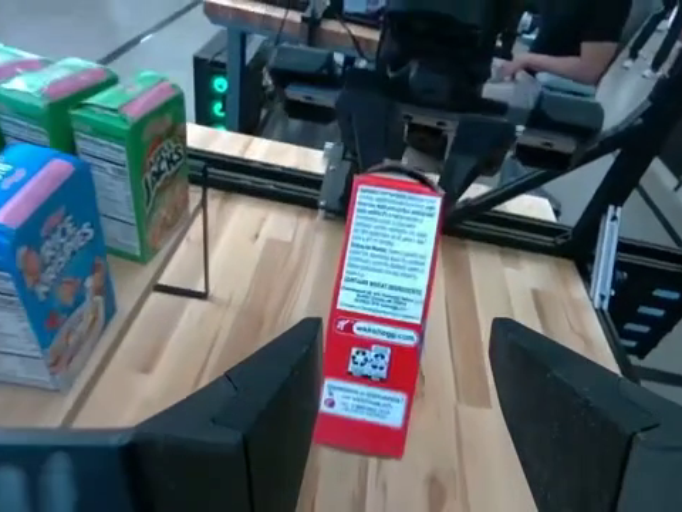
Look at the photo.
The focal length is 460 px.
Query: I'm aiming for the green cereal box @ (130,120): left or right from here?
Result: left
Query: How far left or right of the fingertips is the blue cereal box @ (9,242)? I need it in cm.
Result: 17.0 cm left
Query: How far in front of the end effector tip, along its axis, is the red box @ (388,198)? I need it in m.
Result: 0.079 m
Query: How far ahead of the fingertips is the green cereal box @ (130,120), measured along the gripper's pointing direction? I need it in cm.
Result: 21.0 cm
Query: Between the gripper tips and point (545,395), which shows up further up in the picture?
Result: the gripper tips
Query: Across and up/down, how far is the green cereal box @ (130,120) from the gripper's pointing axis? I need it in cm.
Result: 16.6 cm left, then 3.9 cm up
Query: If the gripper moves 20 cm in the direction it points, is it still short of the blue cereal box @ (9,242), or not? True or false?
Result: false
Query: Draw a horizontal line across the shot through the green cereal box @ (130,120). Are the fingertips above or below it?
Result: below
